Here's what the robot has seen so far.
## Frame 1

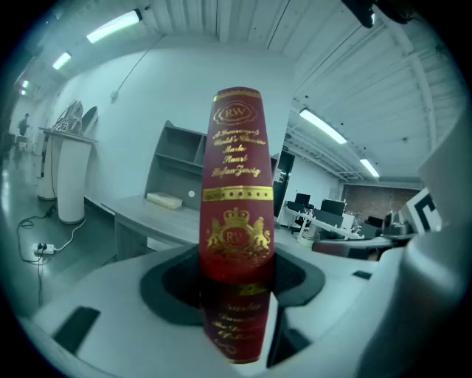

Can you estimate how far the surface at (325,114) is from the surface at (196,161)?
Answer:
About 254.7 centimeters.
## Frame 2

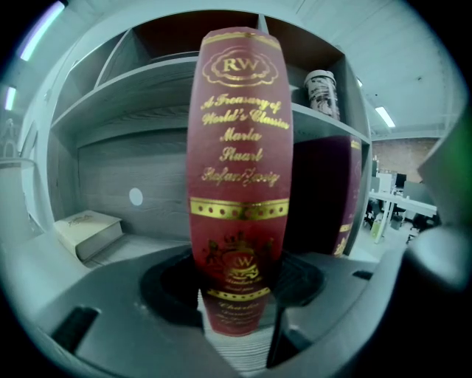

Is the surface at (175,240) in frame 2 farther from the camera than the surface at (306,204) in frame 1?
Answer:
Nope.
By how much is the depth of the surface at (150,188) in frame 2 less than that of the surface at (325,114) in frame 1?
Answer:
134.6 centimeters.
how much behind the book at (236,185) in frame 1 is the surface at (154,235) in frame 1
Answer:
About 31.9 centimeters.
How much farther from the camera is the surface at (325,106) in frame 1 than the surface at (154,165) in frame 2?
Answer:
118.6 centimeters.
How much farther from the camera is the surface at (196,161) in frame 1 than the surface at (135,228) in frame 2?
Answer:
48.3 centimeters.
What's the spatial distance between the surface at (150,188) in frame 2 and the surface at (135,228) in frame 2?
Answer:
About 13.9 centimeters.
